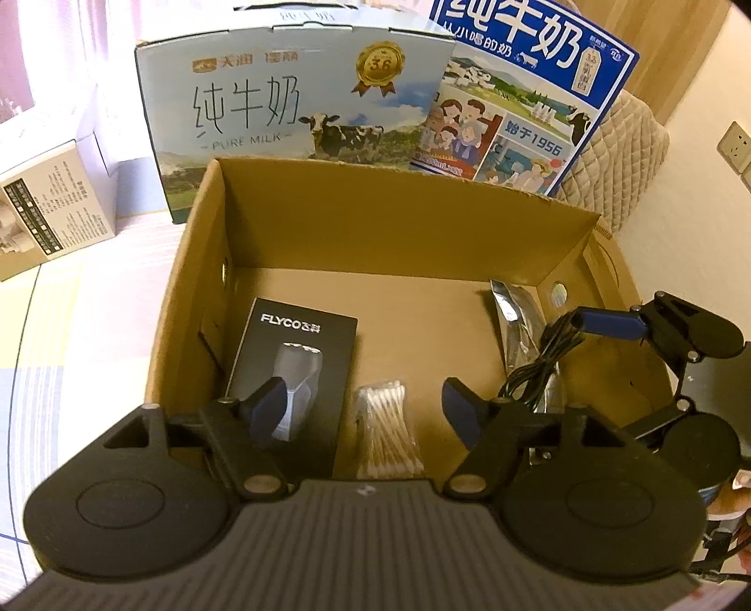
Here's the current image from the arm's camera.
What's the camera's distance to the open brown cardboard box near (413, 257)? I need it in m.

Looks like 0.316 m.

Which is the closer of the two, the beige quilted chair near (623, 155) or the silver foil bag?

The nearer one is the silver foil bag.

